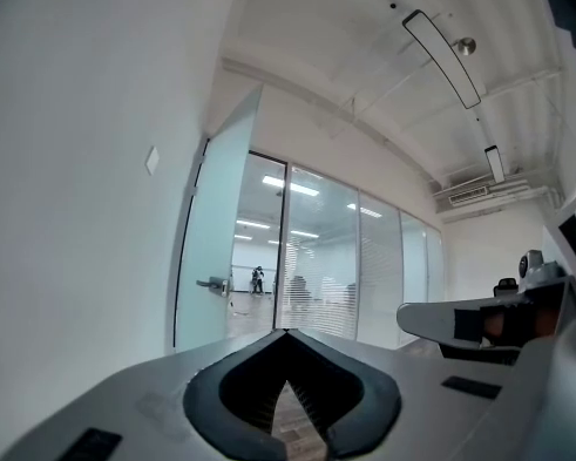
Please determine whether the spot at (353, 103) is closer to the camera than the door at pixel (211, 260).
No
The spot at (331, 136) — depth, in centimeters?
230.9 cm
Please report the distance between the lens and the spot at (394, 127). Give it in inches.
93.5 in
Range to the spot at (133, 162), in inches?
16.2 in
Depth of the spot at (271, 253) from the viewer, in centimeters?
164.0 cm
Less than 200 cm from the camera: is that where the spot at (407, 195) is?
No
